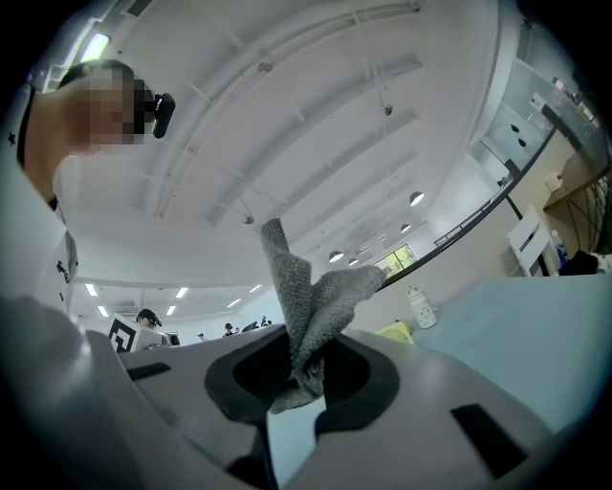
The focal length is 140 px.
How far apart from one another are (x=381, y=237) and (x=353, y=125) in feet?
15.249

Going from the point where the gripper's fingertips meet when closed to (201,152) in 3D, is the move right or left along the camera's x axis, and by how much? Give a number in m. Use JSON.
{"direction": "left", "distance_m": 1.473}

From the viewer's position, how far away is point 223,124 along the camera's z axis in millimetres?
1509

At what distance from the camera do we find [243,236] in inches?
147.80

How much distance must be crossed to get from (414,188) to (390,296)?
18.582 feet

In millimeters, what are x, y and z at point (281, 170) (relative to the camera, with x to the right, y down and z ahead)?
(-490, -1611, 2726)

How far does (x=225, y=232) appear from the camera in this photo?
321.8 cm

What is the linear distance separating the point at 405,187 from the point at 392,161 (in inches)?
56.04

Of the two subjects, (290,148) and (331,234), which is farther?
(331,234)

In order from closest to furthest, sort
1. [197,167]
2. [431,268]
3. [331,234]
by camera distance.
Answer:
[431,268]
[197,167]
[331,234]

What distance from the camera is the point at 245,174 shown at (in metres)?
2.447

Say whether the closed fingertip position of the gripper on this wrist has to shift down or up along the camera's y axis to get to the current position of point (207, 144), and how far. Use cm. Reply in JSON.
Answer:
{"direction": "up", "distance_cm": 158.2}

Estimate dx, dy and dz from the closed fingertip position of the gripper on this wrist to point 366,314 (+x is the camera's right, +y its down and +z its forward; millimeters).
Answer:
(357, 320, 640)

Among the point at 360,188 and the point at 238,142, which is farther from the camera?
the point at 360,188

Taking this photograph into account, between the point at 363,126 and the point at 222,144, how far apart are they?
2.858 metres

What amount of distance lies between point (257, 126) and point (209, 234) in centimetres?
240.0

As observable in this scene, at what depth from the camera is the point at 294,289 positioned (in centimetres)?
7.1

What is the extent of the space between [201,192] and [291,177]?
1.869 meters

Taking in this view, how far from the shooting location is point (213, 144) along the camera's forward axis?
1670mm

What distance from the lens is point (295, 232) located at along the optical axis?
15.325 feet

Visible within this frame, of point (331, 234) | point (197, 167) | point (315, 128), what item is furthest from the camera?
point (331, 234)

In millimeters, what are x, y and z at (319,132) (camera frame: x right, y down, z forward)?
(273, -2214, 2290)

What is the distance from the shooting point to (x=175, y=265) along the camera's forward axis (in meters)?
2.058

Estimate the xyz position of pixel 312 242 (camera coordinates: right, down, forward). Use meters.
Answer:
(0.255, -0.246, 5.421)

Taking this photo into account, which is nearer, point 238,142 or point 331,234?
point 238,142

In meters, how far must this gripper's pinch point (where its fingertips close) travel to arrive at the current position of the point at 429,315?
0.660

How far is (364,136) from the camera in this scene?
271.9cm
